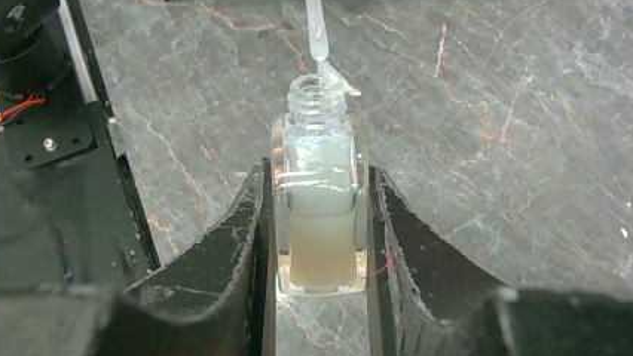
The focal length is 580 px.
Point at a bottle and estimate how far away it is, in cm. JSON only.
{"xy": [318, 178], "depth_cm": 11.9}
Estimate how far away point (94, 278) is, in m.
0.444
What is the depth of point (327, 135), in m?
0.124
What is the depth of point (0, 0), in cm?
42.4
